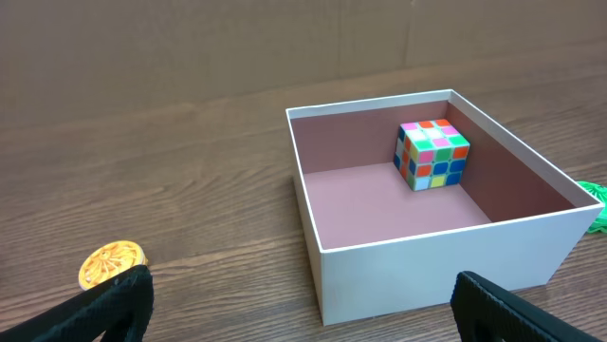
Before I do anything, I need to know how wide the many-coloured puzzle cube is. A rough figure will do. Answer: The width across the many-coloured puzzle cube works out to 8 cm.
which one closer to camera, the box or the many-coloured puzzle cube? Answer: Weighing the box against the many-coloured puzzle cube for camera distance, the nearer is the box.
